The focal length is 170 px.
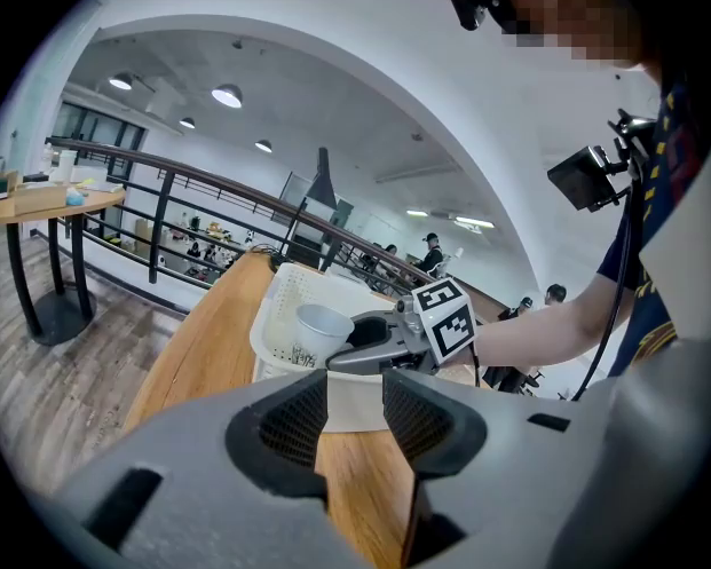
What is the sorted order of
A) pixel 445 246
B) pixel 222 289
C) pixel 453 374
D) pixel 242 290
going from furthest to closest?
pixel 445 246 > pixel 242 290 > pixel 222 289 > pixel 453 374

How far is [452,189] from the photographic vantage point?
3.772 meters

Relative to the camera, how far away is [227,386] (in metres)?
0.186

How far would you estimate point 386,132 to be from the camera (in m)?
2.928

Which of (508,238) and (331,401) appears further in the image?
(508,238)

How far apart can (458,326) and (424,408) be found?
0.462 feet

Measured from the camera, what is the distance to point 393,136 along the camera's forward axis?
9.806 ft

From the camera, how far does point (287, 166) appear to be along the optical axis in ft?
15.454

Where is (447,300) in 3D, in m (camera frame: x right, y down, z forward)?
(0.108, 0.019, 0.189)

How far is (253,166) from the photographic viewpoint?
14.238 ft

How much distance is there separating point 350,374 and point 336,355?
0.054 metres

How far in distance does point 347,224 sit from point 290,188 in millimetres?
2439

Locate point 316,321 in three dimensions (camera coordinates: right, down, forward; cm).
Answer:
(-5.1, 4.8, 22.0)

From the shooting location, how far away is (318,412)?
96 mm

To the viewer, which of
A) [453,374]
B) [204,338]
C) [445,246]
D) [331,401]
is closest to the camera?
[331,401]

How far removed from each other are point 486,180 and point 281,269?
2.039 m

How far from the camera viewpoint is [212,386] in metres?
0.172

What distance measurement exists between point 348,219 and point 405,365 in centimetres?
644.4

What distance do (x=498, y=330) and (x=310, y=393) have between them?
283 mm

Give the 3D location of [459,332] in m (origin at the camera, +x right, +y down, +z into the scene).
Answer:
(0.122, 0.056, 0.181)

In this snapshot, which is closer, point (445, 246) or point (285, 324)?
point (285, 324)

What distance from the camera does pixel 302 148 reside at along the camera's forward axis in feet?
14.541

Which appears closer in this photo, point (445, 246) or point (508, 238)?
point (508, 238)
